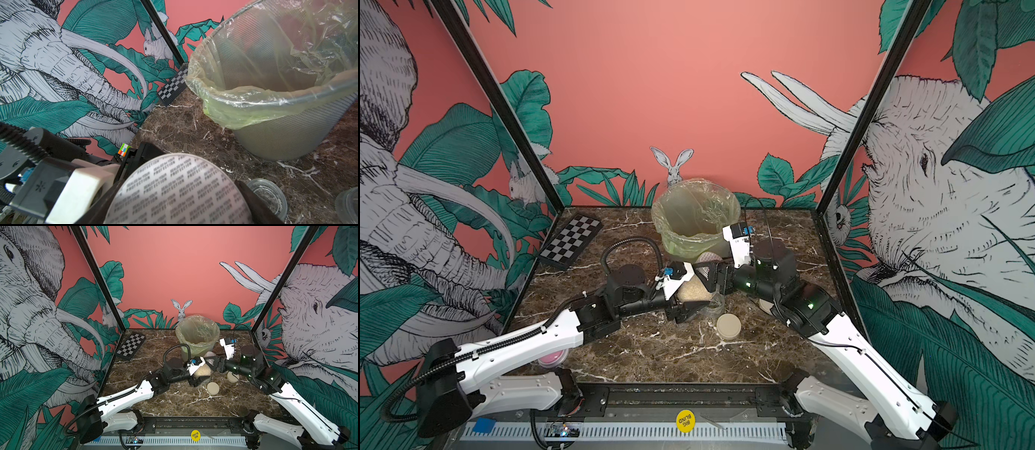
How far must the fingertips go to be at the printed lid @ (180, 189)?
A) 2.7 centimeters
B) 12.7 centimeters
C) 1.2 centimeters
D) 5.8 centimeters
A)
